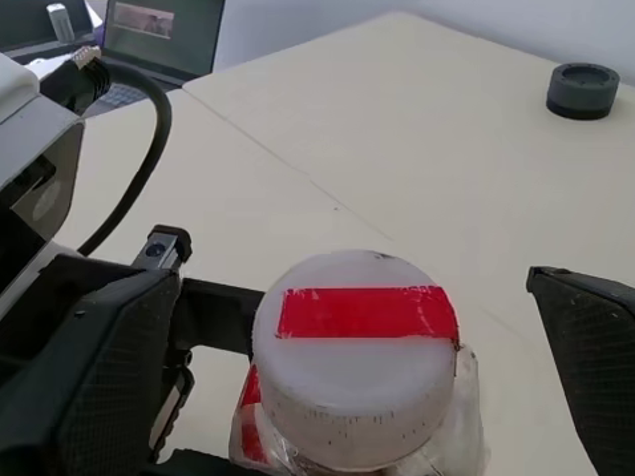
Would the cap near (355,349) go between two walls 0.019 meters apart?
No
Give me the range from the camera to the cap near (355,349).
9.6 centimeters
